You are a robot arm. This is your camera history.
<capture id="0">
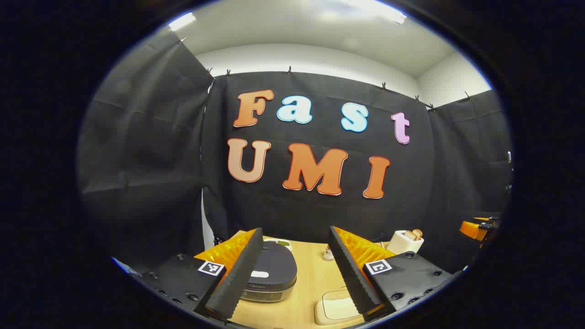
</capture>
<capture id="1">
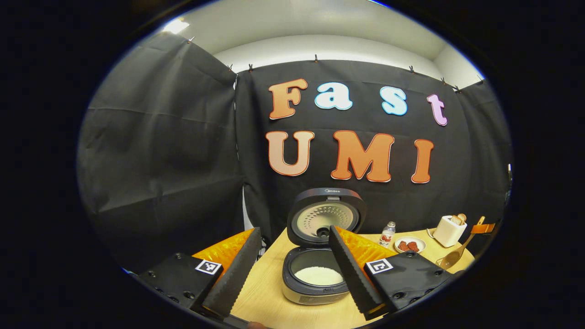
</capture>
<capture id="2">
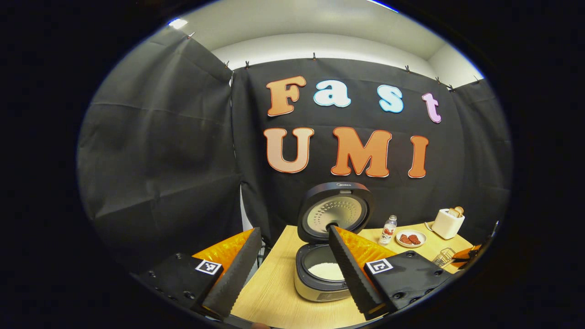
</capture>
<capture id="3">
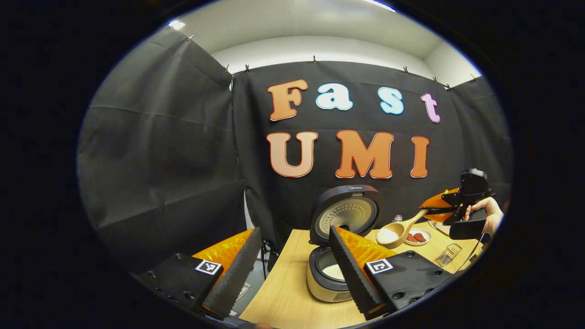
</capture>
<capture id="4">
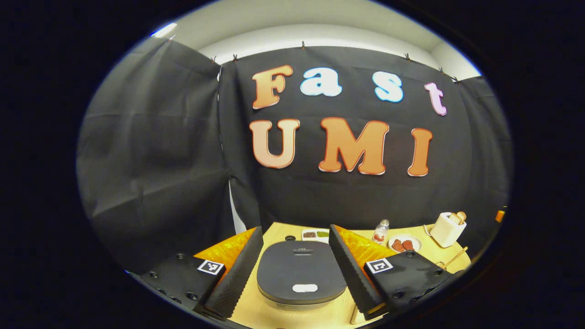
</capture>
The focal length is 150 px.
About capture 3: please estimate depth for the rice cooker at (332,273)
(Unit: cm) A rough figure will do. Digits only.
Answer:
38
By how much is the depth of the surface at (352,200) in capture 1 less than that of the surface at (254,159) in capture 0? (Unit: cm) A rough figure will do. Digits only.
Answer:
58
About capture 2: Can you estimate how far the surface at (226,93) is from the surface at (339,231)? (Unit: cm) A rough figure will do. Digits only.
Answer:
118
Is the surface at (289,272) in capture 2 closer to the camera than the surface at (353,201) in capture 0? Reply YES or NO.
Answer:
YES.
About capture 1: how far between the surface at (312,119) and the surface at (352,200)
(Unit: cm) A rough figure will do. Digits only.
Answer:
66
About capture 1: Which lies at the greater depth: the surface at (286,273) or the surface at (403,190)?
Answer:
surface at (403,190)
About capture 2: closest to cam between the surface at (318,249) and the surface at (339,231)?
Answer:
surface at (339,231)
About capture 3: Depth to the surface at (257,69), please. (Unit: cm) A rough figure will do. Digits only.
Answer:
92
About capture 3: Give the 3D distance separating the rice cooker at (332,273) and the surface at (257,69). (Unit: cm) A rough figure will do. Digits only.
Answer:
150
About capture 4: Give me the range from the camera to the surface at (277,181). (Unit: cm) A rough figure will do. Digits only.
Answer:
89
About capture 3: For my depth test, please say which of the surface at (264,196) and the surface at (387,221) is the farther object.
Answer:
surface at (264,196)
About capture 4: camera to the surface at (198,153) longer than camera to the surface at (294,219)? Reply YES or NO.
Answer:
NO.
